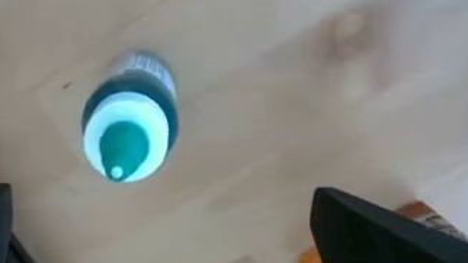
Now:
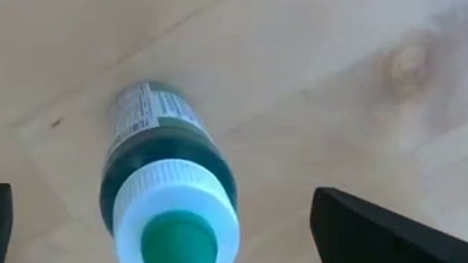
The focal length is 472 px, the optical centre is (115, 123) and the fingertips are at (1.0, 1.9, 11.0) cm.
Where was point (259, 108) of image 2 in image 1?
[226, 69]
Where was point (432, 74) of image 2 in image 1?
[371, 38]
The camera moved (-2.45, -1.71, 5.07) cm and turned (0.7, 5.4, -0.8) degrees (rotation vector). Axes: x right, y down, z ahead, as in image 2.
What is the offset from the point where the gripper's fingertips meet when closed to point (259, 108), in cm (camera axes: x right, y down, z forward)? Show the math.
Match in image 1: (226, 69)
Lens distortion: small
Without the rotation = (226, 69) rotated by (-0.7, -5.4, 0.8) degrees = (181, 77)
Disparity in x = 181 - 259 = -78 px
Pixels from centre = 181 - 115 = 66 px
Depth = (focal length × move right - pixels from centre × move ahead) / disparity = (472 × (-2.45) - 66 × 5.07) / (-78) = (-1156.4 - 334.62) / (-78) = -1491.02 / (-78) = 19.1 cm
Right of the camera = (x - centre x) × depth / focal length = (259 - 115) × 19.1 / 472 = 5.8 cm
Down from the camera = (y - centre y) × depth / focal length = (108 - 123) × 19.1 / 472 = -0.6 cm
From the fingertips = (right, down, depth) - fingertips = (5.8, -0.6, 19.1) - (1.0, 1.9, 11.0) = (4.8, -2.5, 8.1) cm
Would the fingertips close on that exact spot? no
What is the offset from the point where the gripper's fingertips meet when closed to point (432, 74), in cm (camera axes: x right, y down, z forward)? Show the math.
Match in image 1: (371, 38)
Lens distortion: small
Without the rotation = (371, 38) rotated by (-0.7, -5.4, 0.8) degrees = (317, 51)
Disparity in x = 317 - 432 = -115 px
Pixels from centre = 317 - 115 = 202 px
Depth = (focal length × move right - pixels from centre × move ahead) / disparity = (472 × (-2.45) - 202 × 5.07) / (-115) = (-1156.4 - 1024.14) / (-115) = -2180.54 / (-115) = 19.0 cm
Right of the camera = (x - centre x) × depth / focal length = (432 - 115) × 19.0 / 472 = 12.8 cm
Down from the camera = (y - centre y) × depth / focal length = (74 - 123) × 19.0 / 472 = -2.0 cm
From the fingertips = (right, down, depth) - fingertips = (12.8, -2.0, 19.0) - (1.0, 1.9, 11.0) = (11.8, -3.9, 8.0) cm
Would the fingertips close on that exact spot? no
